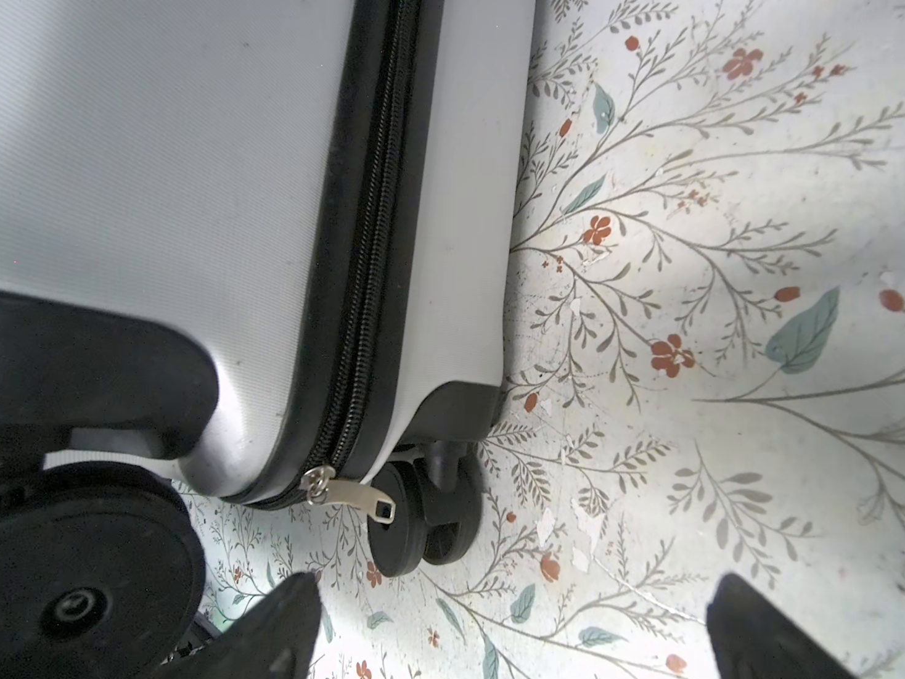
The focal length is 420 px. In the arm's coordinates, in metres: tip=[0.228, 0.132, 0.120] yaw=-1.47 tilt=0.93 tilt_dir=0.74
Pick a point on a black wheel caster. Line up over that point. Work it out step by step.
Black wheel caster: at (394, 541)
Spot straight below the gripper: (667, 534)
Offset right in the picture ≈ -0.128 m
Offset up in the picture ≈ -0.008 m
Picture right, in the arm's axes = (cos(yaw), sin(yaw)) = (cos(-1.47), sin(-1.47)) = (0.101, -0.995)
Picture up, in the arm's axes = (-sin(yaw), cos(yaw)) = (0.995, 0.101)
Move = offset right × picture right + offset up × picture up = -0.128 × (0.101, -0.995) + (-0.008) × (0.995, 0.101) = (-0.021, 0.127) m
New position = tip + move = (0.228, 0.132) + (-0.021, 0.127) = (0.207, 0.259) m
Distance to move = √((-0.021)² + 0.127²) = 0.129 m
Lined up already (within 0.02 m)? 0.129 ≥ 0.02, so no
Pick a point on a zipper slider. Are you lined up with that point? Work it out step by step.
Zipper slider: at (324, 489)
Spot straight below the gripper: (667, 534)
Offset right in the picture ≈ -0.090 m
Offset up in the picture ≈ 0.019 m
Picture right, in the arm's axes = (cos(yaw), sin(yaw)) = (cos(-1.47), sin(-1.47)) = (0.101, -0.995)
Picture up, in the arm's axes = (-sin(yaw), cos(yaw)) = (0.995, 0.101)
Move = offset right × picture right + offset up × picture up = -0.090 × (0.101, -0.995) + 0.019 × (0.995, 0.101) = (0.010, 0.091) m
New position = tip + move = (0.228, 0.132) + (0.010, 0.091) = (0.238, 0.223) m
Distance to move = √(0.010² + 0.091²) = 0.092 m
Lined up (within 0.02 m)? 0.092 ≥ 0.02, so no
